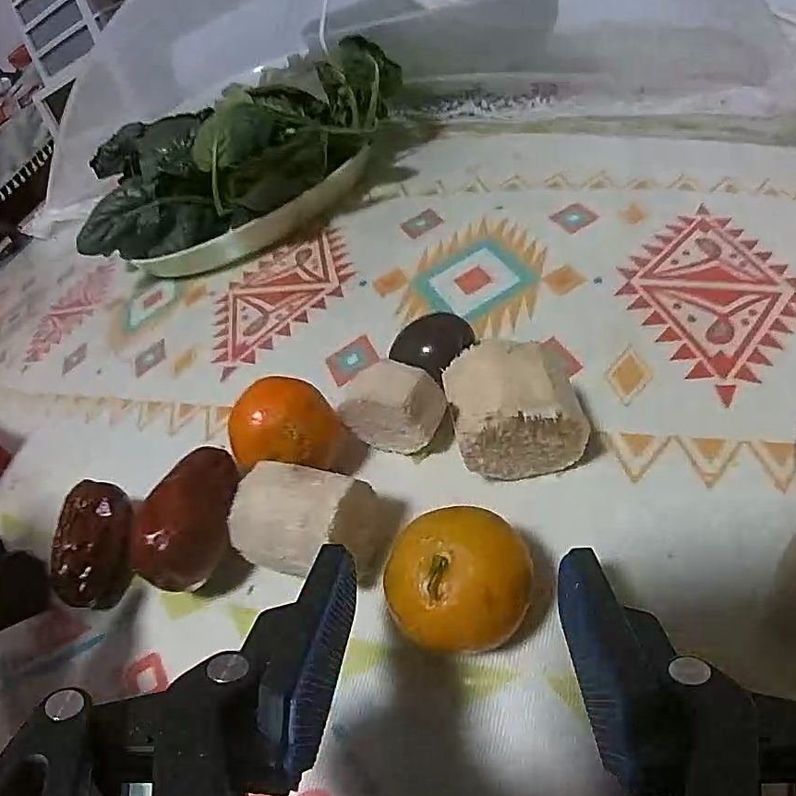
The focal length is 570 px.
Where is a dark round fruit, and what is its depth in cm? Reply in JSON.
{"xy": [433, 340], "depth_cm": 16.7}
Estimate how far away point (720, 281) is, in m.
0.187
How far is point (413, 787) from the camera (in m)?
0.108
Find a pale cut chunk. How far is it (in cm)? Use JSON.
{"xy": [520, 419], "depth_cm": 13.4}
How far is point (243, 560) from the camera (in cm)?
15.8
